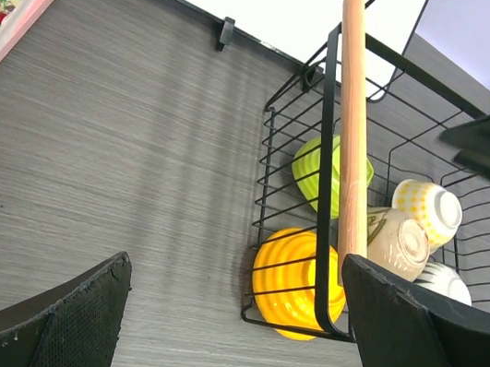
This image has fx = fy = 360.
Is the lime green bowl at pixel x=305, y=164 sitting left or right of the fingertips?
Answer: right
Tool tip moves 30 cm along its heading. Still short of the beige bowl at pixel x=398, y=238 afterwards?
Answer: no
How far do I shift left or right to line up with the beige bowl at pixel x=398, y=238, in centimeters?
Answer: 18.3 cm to the right
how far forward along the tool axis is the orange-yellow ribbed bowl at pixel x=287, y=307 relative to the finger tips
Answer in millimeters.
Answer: 77 mm
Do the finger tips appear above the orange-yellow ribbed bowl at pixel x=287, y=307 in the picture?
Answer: yes
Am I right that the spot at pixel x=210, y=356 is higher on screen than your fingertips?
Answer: no
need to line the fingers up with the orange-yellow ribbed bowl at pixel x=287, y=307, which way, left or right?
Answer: right
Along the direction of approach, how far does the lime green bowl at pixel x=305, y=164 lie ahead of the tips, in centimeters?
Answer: 24.8 cm
